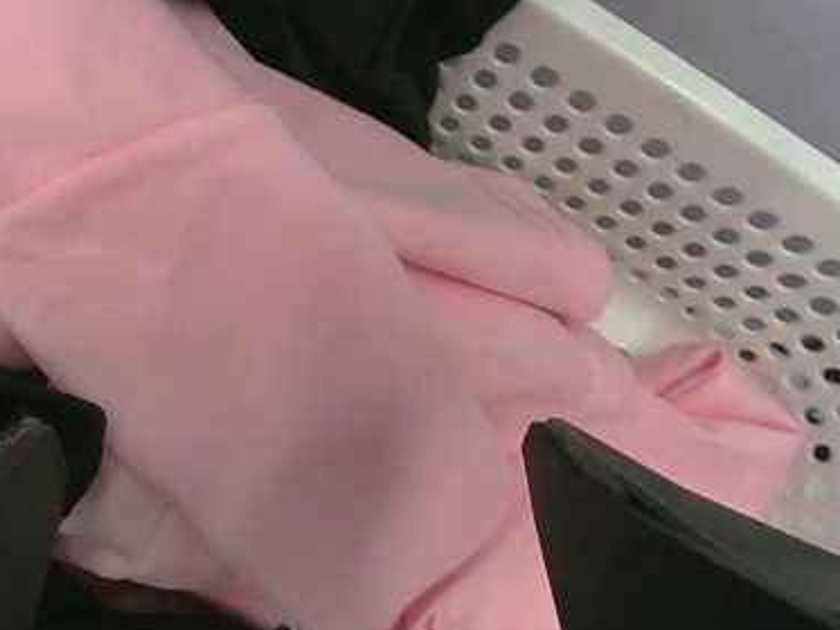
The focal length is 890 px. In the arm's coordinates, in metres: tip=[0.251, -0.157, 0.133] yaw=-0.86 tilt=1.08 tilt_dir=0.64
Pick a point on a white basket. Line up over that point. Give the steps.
White basket: at (744, 241)
Spot straight below the gripper: (267, 457)
Error right in the image ≈ 0.133 m
Error up in the image ≈ 0.061 m
Image right, in the arm's axes = (cos(yaw), sin(yaw)) = (cos(-0.86), sin(-0.86)) = (0.652, -0.758)
Image up, in the arm's axes = (-sin(yaw), cos(yaw)) = (0.758, 0.652)
Move = error right * image right + error up * image up = 0.133 * (0.652, -0.758) + 0.061 * (0.758, 0.652) = (0.133, -0.061) m
Target = tip + move = (0.251, -0.157) + (0.133, -0.061) = (0.384, -0.218) m
Length of the move = sqrt(0.133^2 + (-0.061)^2) = 0.146 m
Lined up before the move (within 0.02 m)? 0.146 >= 0.02, so no
